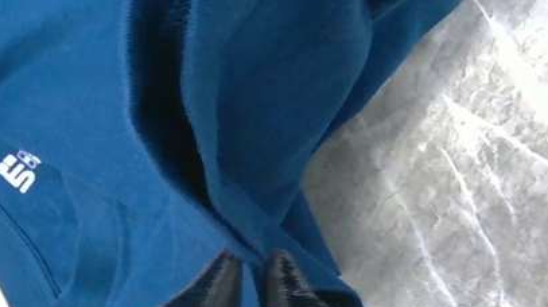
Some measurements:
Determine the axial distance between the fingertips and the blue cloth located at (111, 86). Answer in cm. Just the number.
13.5

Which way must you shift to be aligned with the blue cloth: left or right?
left

